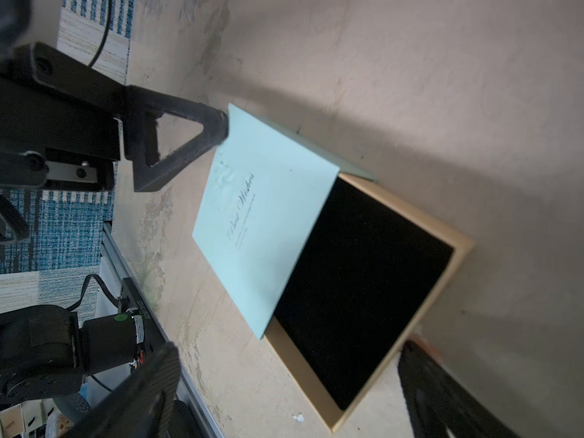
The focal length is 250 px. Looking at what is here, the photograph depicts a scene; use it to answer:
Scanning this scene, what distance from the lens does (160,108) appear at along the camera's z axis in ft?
0.51

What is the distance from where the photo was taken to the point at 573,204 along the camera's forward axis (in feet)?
0.27

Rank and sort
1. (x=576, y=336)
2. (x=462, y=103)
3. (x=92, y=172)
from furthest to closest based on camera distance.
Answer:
(x=92, y=172) > (x=462, y=103) > (x=576, y=336)

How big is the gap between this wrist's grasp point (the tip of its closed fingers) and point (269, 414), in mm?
115

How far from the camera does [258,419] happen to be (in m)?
0.18

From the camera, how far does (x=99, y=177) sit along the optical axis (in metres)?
0.16

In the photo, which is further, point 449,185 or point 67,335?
point 67,335

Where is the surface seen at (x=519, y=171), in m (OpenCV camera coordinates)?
(0.082, -0.016, 0.089)

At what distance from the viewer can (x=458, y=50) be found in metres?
0.10

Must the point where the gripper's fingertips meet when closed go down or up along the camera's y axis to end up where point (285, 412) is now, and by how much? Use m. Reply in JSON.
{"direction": "down", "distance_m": 0.071}

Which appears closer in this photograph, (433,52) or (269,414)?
(433,52)

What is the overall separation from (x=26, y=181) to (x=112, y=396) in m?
0.11

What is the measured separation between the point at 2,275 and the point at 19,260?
37mm

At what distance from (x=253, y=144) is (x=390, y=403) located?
142 millimetres

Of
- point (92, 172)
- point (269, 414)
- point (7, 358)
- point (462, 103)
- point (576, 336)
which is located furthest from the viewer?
point (7, 358)

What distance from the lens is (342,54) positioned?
13.9cm

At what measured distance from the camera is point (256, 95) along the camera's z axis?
0.628 ft

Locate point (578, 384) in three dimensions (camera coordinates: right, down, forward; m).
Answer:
(0.092, 0.049, 0.080)

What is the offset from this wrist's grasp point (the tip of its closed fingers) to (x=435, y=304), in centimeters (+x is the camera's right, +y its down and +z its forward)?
(6.3, -1.5, 1.2)

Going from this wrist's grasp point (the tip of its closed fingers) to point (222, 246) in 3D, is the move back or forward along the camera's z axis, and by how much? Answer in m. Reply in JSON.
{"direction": "forward", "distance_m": 0.065}

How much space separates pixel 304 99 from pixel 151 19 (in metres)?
0.37

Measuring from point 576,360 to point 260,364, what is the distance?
0.17 m

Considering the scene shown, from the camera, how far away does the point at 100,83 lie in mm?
147

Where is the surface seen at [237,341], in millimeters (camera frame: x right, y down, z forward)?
(-46, 95, 204)

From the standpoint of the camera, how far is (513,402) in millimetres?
90

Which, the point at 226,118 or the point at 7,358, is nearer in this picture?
the point at 226,118

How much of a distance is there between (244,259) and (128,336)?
0.29 m
